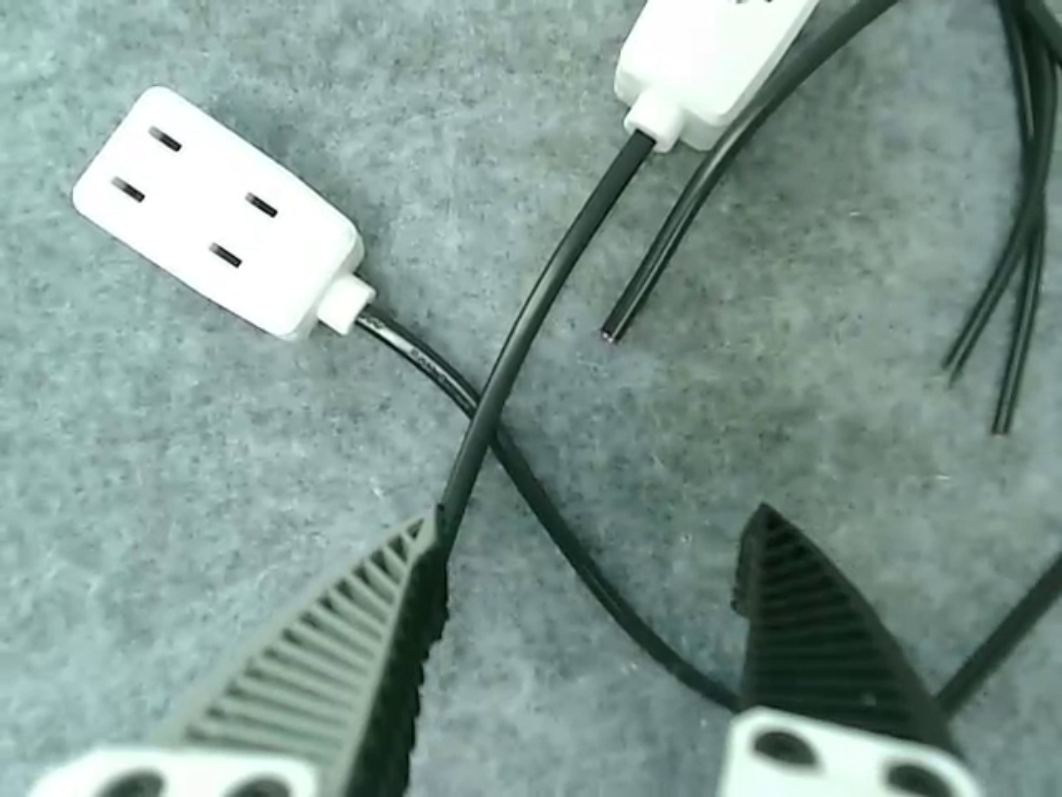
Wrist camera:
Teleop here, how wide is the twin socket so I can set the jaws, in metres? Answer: Around 0.025 m
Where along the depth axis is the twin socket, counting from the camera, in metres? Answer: Around 0.123 m
